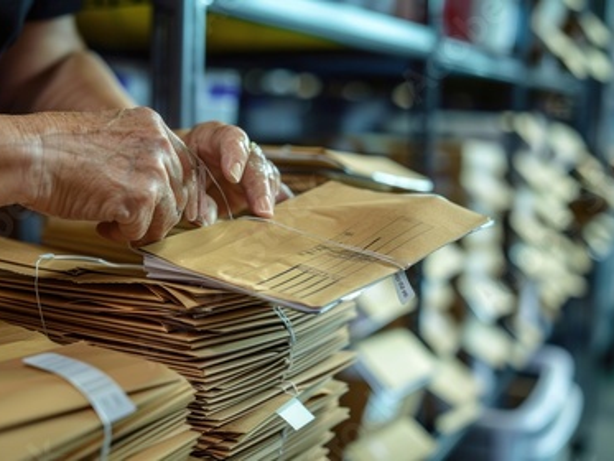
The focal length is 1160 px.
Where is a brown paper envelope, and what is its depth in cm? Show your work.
Location: (307, 246)
Endpoints: (148, 269), (488, 219)
Apparent span = sqrt((488 - 148)**2 + (269 - 219)**2) = 344 px
Actual span ~ 24.0 cm
Depth = focal length * actual span / apparent span = 1160 * 24.0 / 344 = 80.9 cm
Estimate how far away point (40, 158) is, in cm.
75.3
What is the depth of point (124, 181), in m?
0.774
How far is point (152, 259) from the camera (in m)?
0.777
